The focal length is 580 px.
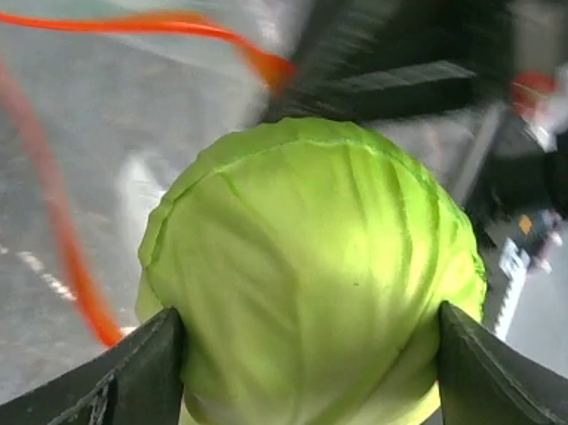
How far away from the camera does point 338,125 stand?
5.95 inches

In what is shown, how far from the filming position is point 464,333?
0.386 ft

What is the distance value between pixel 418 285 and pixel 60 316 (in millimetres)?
234

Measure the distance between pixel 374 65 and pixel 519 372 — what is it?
10.6 centimetres

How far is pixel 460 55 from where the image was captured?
0.17 metres

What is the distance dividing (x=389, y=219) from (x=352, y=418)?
46 millimetres

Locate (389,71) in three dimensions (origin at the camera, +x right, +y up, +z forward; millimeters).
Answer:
(32, 42, 176)

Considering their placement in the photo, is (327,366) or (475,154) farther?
(475,154)

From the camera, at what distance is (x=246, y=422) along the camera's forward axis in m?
0.13

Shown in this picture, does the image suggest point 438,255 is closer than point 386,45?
Yes

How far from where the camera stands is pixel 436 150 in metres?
0.53

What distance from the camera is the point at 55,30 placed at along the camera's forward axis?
13.08 inches

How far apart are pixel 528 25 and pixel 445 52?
0.03 m

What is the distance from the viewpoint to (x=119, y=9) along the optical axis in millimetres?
358

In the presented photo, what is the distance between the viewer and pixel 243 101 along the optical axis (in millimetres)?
406

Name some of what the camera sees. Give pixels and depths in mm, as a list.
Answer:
- cabbage (310,289): 125 mm

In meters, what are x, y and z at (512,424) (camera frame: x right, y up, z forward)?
(0.035, -0.033, 0.085)

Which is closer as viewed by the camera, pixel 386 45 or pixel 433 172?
pixel 386 45
